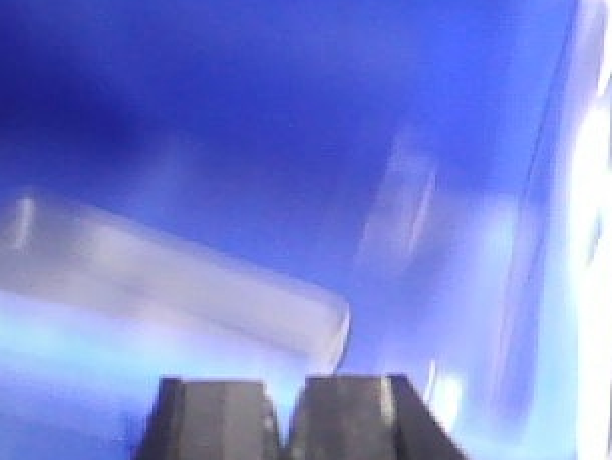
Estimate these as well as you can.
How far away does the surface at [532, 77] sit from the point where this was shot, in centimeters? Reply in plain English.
About 57.8 cm from the camera.
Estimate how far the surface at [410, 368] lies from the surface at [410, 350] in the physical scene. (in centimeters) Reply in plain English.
Straight line: 1.5 cm.
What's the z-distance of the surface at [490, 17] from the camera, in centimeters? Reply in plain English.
It's roughly 56.5 cm from the lens.
